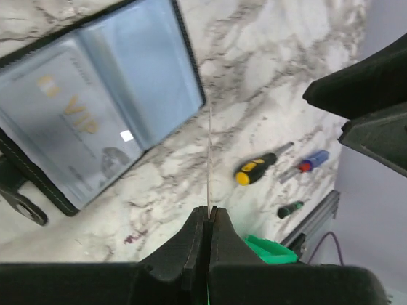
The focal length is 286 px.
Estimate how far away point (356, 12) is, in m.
0.516
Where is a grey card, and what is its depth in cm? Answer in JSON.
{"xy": [69, 124], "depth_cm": 17.9}
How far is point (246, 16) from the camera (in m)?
0.290
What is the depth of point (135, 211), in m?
0.255
